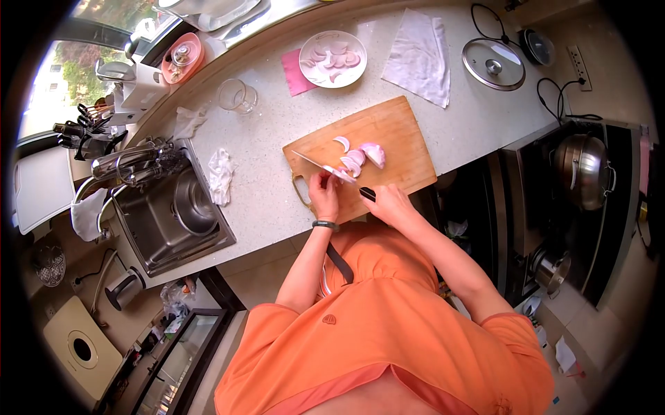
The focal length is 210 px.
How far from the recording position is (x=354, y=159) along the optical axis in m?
0.53

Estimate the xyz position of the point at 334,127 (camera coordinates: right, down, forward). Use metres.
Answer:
(-0.012, -0.183, 0.523)

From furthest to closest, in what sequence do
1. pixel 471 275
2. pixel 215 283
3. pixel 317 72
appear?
pixel 215 283 > pixel 317 72 > pixel 471 275

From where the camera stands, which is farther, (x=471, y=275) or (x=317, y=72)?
(x=317, y=72)

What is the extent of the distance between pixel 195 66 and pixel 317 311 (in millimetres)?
650

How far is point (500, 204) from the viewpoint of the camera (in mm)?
648

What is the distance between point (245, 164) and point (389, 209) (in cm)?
41.5

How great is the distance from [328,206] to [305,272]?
0.519ft

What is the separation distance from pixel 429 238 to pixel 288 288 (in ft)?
1.00

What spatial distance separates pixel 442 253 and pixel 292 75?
22.22 inches

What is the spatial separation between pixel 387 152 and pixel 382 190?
0.478ft

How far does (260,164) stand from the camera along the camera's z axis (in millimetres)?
566

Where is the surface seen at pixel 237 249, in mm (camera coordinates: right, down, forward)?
(-337, 164, 638)

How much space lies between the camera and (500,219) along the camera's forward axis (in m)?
0.68

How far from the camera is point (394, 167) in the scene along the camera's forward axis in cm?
54.9

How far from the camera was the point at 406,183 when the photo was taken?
0.56 metres

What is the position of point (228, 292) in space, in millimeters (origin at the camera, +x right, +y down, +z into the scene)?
(-1063, 889, 1710)

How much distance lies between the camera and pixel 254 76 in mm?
504

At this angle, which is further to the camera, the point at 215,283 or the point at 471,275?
the point at 215,283

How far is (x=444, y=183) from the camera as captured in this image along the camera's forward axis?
3.651 feet

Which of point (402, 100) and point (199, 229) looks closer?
point (402, 100)

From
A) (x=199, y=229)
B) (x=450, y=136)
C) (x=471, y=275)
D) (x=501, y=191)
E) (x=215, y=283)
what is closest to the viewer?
(x=471, y=275)

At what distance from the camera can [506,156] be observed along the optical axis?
52.7cm
